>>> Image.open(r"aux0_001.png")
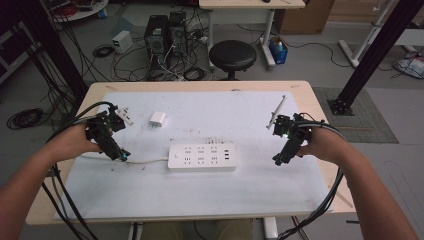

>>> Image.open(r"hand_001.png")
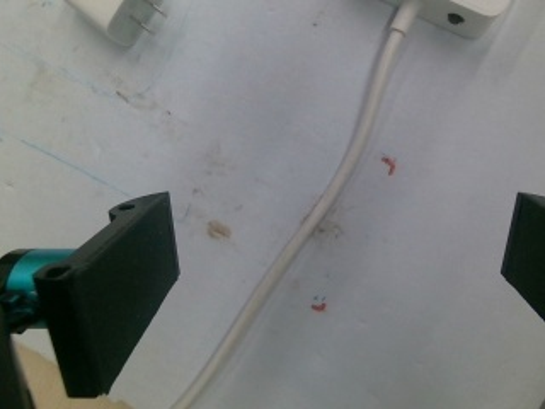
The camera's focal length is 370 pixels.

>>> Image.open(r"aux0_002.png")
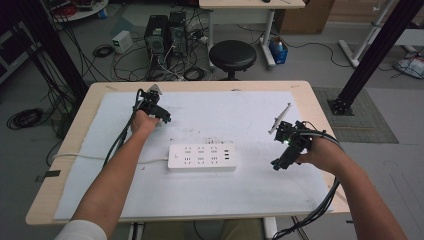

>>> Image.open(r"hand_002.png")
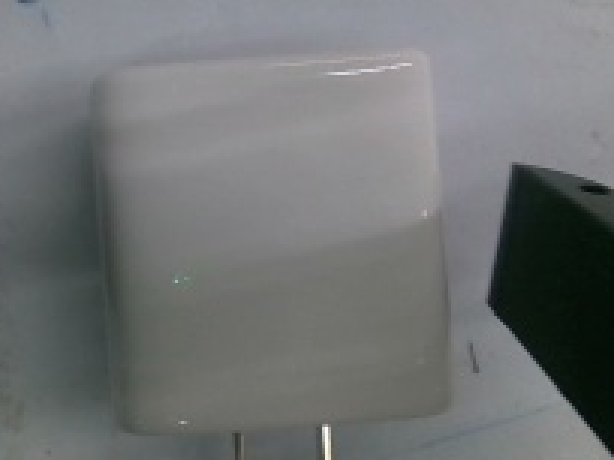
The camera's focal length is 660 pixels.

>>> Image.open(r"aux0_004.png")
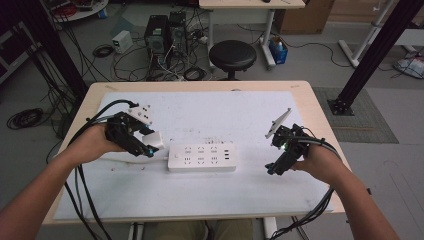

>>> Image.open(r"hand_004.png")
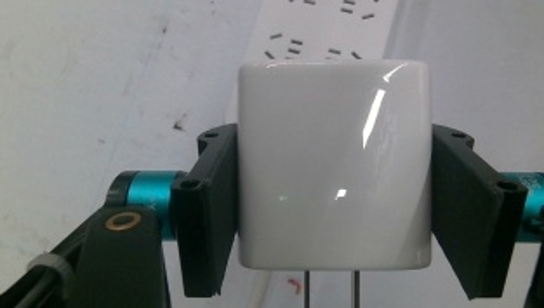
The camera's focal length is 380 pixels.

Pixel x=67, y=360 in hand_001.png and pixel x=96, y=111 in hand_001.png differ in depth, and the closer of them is pixel x=67, y=360 in hand_001.png.
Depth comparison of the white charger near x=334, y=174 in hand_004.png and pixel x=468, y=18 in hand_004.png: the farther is pixel x=468, y=18 in hand_004.png.
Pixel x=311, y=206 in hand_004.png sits 0.09 m from the camera.
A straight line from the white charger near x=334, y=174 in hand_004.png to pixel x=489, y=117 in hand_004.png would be 0.20 m long.
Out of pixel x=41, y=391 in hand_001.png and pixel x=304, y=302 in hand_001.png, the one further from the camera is pixel x=41, y=391 in hand_001.png.
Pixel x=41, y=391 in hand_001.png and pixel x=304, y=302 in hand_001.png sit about 0.20 m from each other.
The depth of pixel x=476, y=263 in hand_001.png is 0.20 m.
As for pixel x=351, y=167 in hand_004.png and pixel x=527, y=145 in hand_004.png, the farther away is pixel x=527, y=145 in hand_004.png.
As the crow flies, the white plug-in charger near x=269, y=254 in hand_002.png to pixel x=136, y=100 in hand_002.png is 0.03 m.
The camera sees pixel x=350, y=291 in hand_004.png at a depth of 0.24 m.
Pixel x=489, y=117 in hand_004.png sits 0.24 m from the camera.
